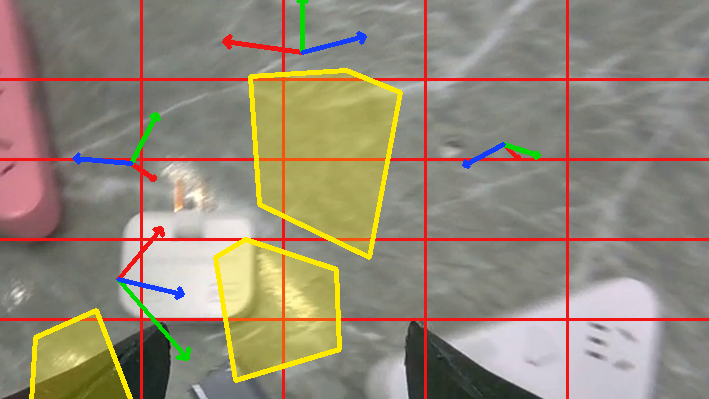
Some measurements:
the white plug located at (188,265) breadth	2.6 in
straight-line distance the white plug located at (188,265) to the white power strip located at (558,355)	6.8 in
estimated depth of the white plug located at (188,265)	10.0 in
